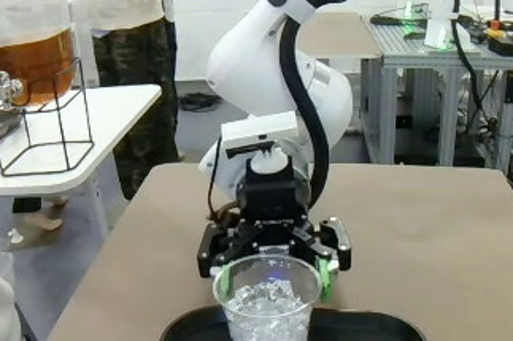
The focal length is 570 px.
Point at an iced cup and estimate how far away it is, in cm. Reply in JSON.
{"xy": [266, 292], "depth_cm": 50.1}
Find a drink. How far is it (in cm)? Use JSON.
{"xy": [43, 68], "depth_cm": 85.7}
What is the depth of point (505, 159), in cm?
239.5
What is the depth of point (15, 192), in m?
0.91
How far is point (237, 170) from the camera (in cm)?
59.4
